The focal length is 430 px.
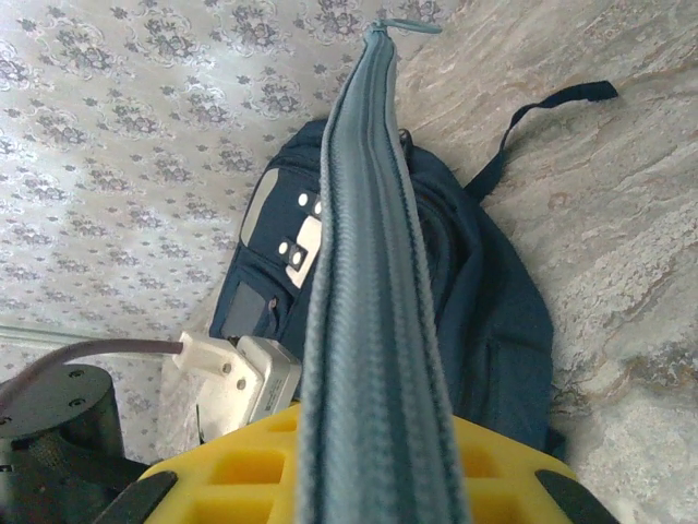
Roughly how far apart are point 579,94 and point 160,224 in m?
0.587

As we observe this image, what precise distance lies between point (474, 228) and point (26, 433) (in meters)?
0.265

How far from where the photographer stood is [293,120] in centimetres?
53.7

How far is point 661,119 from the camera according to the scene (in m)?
0.261

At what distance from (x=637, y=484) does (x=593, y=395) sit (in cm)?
4.8

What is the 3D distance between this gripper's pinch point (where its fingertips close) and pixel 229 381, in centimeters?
14.2

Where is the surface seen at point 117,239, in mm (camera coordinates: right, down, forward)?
(-373, -35, 675)

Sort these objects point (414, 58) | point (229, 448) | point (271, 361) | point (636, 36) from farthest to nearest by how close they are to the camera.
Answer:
point (414, 58)
point (636, 36)
point (271, 361)
point (229, 448)

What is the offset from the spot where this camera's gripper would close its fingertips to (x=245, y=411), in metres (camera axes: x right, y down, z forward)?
(-0.051, 0.035, 0.107)

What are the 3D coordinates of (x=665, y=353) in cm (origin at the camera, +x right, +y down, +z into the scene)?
(17.2, 5.0, 23.0)

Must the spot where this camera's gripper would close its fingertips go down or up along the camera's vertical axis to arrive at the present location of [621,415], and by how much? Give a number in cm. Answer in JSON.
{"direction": "down", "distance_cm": 5.2}

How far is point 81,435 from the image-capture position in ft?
0.592

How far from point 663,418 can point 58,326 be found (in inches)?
39.56

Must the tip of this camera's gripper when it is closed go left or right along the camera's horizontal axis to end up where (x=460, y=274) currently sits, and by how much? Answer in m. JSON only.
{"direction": "right", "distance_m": 0.070}

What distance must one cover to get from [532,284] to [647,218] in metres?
0.076

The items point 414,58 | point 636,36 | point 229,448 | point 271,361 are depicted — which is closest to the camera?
point 229,448

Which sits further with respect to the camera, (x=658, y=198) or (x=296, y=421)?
(x=658, y=198)

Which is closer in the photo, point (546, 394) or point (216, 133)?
point (546, 394)

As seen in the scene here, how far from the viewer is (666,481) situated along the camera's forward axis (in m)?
0.217

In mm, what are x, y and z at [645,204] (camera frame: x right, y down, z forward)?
(179, -34, 257)

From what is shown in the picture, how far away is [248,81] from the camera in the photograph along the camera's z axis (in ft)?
1.589

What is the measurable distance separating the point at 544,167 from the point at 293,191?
28.2 centimetres

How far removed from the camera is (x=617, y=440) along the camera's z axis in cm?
23.8

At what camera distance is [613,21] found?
30.0cm

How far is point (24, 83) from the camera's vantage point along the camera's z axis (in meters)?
0.450

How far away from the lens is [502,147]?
34.9 centimetres

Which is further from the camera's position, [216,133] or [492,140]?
[216,133]
